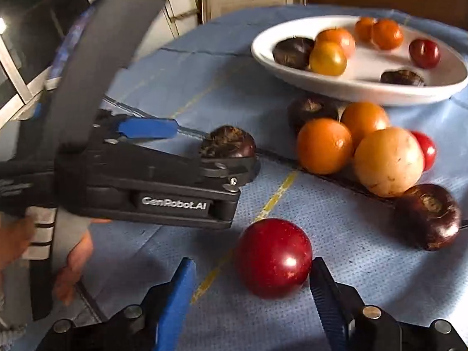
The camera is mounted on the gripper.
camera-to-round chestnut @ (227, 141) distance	17.4 centimetres.
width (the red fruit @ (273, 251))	3.5 centimetres.
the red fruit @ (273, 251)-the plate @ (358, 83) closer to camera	The red fruit.
